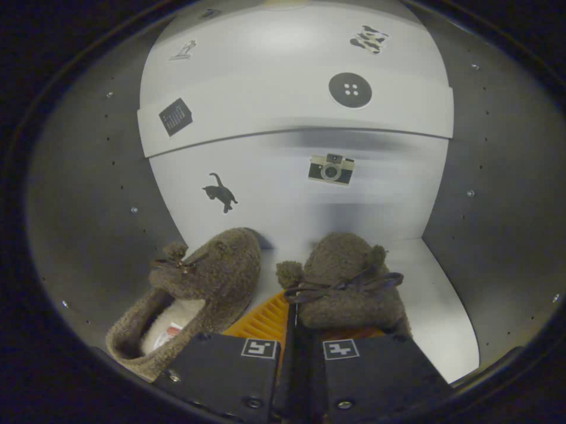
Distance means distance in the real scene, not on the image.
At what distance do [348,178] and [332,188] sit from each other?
0.02m

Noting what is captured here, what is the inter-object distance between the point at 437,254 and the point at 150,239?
1.173 ft

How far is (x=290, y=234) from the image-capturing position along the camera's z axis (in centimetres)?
23.3

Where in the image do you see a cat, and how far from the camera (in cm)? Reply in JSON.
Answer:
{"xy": [221, 192], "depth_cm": 20.7}

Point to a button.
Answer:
(349, 90)

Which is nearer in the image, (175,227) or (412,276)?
(412,276)

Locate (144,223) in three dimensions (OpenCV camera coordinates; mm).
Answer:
(-169, 15, 184)

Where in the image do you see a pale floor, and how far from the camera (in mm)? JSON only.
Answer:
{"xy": [440, 294], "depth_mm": 127}

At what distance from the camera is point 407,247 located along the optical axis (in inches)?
8.14

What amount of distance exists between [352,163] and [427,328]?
204 millimetres

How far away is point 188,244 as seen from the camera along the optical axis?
0.869ft

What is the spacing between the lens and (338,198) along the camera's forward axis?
19.8cm

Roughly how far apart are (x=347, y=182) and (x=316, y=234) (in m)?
0.08

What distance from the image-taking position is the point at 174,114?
0.501 feet

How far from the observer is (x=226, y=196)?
0.21 m

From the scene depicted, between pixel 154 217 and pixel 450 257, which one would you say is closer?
pixel 450 257

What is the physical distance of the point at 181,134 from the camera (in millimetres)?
167

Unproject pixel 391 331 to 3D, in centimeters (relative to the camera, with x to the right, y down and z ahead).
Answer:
(6.1, 8.2, 7.5)

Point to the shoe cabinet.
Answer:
(98, 195)

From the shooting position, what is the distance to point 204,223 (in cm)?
23.8
